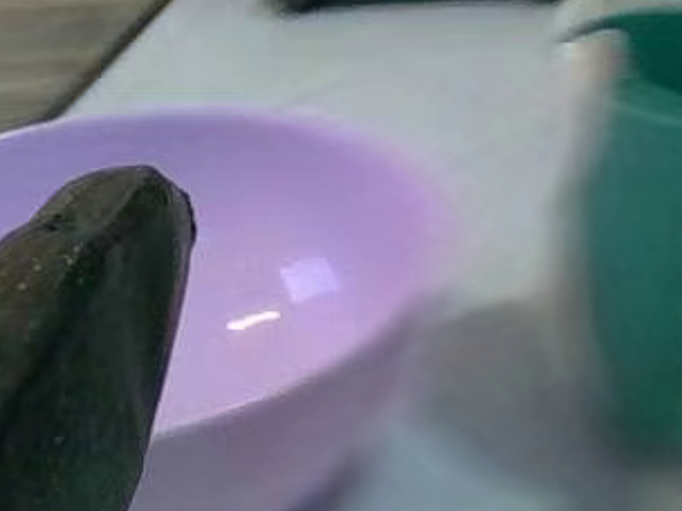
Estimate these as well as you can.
**Say whether the spot at (113, 382) sits closer to the lens than the spot at (1, 117) does.**
yes

**How far does the camera sit from the spot at (561, 422) (mm)? Number only.**
236

**The spot at (575, 216) is it farther from camera than the spot at (238, 119)?**
no

**Depth to the spot at (600, 126), please. Give it in mm. Number only.**
187

**What distance separates the spot at (256, 158) from the camera (mm)? Number only.**
258

**how far apart the spot at (1, 117) and the spot at (113, 382)
Give it in mm. Number only.**
388

**Calculate the distance from the spot at (561, 422) to the spot at (256, 158). Give it in mm. Number only.**
110

**Please give distance of the spot at (575, 216) from the spot at (600, 126). Give it in mm. Number only.**
26

